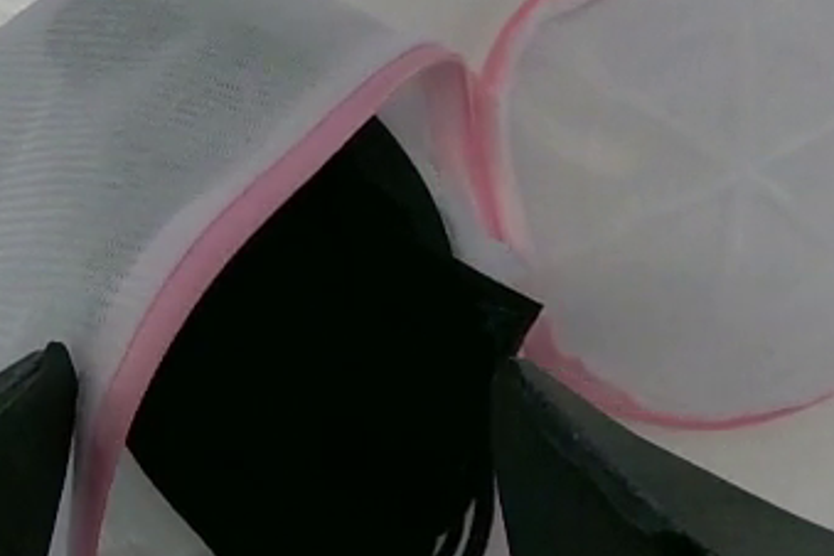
Q1. Euclidean distance, fingertips → the laundry bag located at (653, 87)?
A1. It measures 19.9 centimetres.

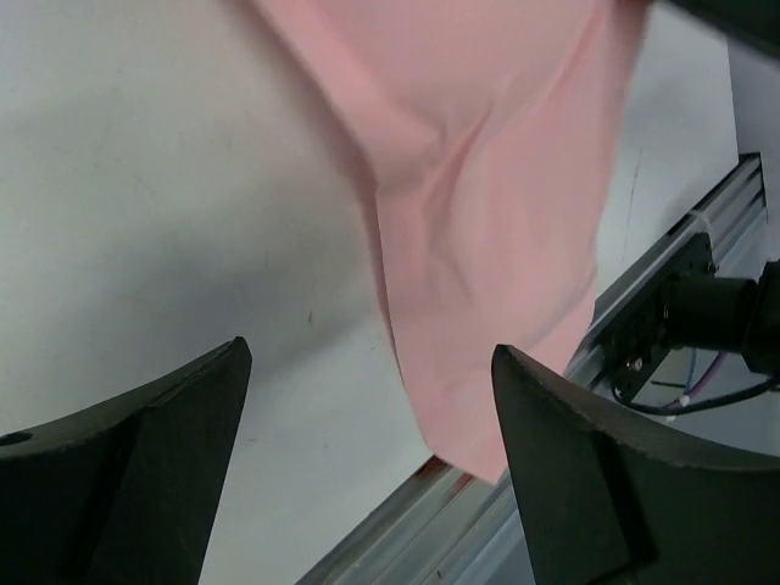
Q2. Euclidean distance, fingertips → the pink cloth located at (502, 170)?
A2. It measures 17.7 centimetres.

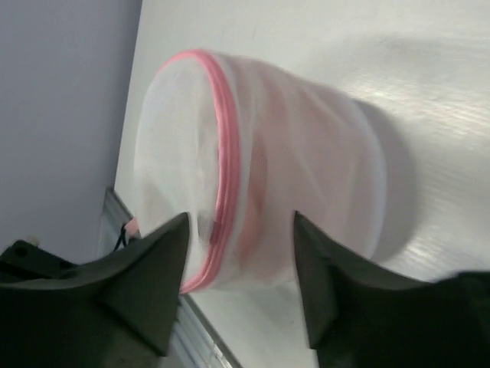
Q3. Euclidean distance, fingertips → the laundry bag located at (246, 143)?
A3. It measures 3.7 centimetres.

